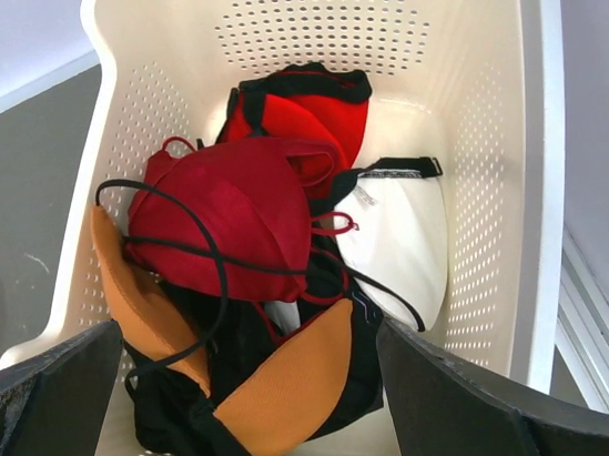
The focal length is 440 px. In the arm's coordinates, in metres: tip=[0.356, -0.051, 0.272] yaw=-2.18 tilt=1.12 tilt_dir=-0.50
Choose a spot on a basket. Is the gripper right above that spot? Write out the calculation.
Basket: at (465, 72)
Going straight down, the gripper lands at: (294, 349)
Gap right in the image ≈ 0.126 m
Gap up in the image ≈ 0.202 m
Image right, in the arm's axes = (cos(yaw), sin(yaw)) = (cos(-2.18), sin(-2.18)) = (-0.572, -0.820)
Image up, in the arm's axes = (-sin(yaw), cos(yaw)) = (0.820, -0.572)
Move = gap right · image right + gap up · image up = 0.126 · (-0.572, -0.820) + 0.202 · (0.820, -0.572) = (0.094, -0.219) m
New position = tip + move = (0.356, -0.051) + (0.094, -0.219) = (0.450, -0.270) m
Distance to move = √(0.094² + (-0.219)²) = 0.238 m
Lined up (within 0.02 m)? 0.238 ≥ 0.02, so no
